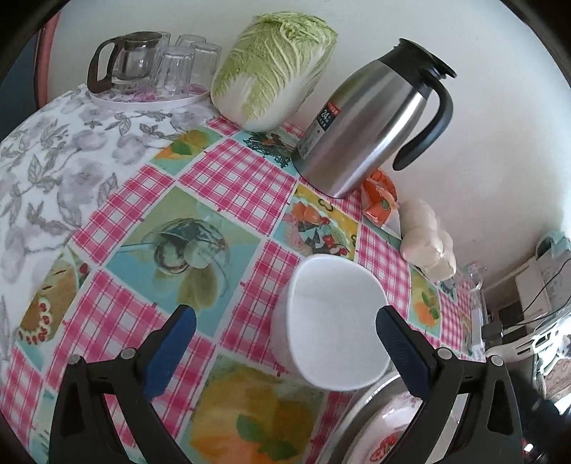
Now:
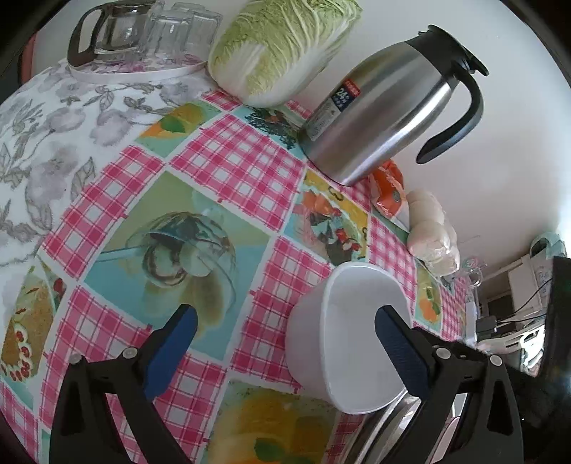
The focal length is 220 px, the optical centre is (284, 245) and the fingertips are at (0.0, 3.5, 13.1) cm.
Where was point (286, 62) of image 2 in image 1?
[274, 91]
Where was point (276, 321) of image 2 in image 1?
[262, 309]
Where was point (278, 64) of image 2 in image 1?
[267, 93]
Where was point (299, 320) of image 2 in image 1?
[280, 310]
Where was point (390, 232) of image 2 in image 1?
[381, 240]
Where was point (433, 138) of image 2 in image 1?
[406, 145]
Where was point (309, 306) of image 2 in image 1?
[285, 296]
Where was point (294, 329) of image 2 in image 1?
[277, 317]
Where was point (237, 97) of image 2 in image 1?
[236, 123]
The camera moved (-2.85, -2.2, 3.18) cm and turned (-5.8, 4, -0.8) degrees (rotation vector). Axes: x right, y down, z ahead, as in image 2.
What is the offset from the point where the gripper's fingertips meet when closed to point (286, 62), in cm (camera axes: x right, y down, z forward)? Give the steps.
Match in image 1: (274, 91)
Lens distortion: too large to triangulate
Depth by eye ≈ 18.3 cm
Right of the camera ≈ 0.2 cm
Down from the camera ≈ -20.5 cm
From the fingertips = (right, down, depth) - fingertips = (0.2, -20.5, 18.3) - (0.0, 3.5, 13.1) = (0.2, -24.0, 5.2) cm
Would closing now pinch that exact spot? no
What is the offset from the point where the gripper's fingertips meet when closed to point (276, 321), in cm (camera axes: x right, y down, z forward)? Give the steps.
Match in image 1: (262, 309)
Lens distortion: small
With the camera's turn undone = (262, 309) rotated by (5.8, -4, 0.8) degrees = (246, 286)
Shift in y = 286 - 321 = -35 px
Pixels from centre = 286 - 245 = 41 px
Depth = (focal length × move down - pixels from centre × move ahead) / shift = (220 × (-2.2) - 41 × 3.18) / (-35) = (-484 - 130.38) / (-35) = -614.38 / (-35) = 17.6 cm
Right of the camera ≈ -0.7 cm
Down from the camera ≈ 6.3 cm
From the fingertips = (right, down, depth) - fingertips = (-0.7, 6.3, 17.6) - (0.0, 3.5, 13.1) = (-0.7, 2.8, 4.5) cm
Would closing now pinch that exact spot? no
